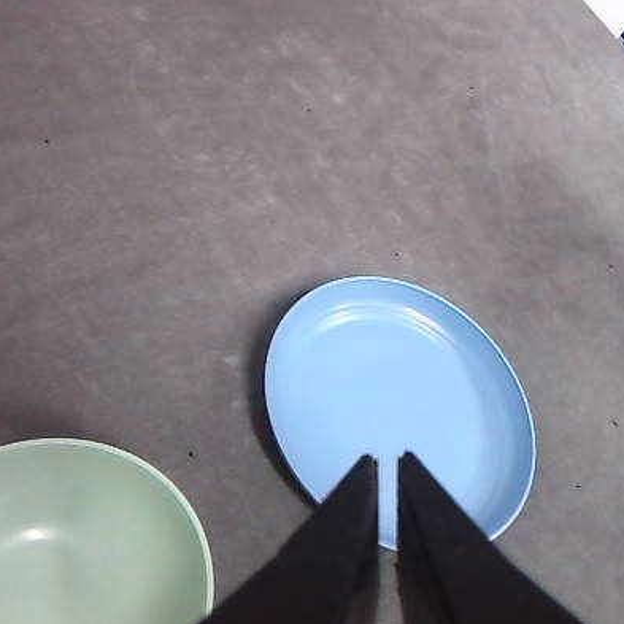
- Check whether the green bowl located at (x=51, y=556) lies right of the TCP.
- No.
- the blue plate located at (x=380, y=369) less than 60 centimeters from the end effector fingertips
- Yes.
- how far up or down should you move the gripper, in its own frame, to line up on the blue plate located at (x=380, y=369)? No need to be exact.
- Go 6 inches down.
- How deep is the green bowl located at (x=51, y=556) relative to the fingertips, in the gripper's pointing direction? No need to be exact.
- 7 inches more.
